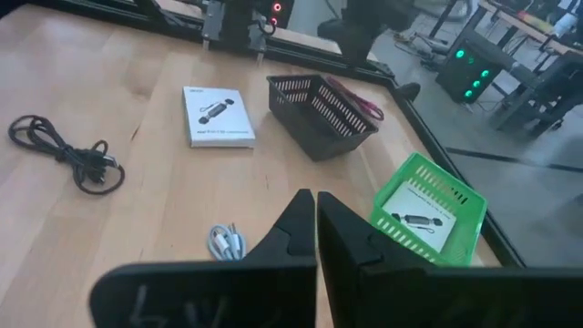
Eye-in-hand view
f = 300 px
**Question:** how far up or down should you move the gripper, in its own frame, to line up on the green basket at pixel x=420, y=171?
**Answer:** down by 4.1 in

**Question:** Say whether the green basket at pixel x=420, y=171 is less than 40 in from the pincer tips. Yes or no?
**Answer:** yes

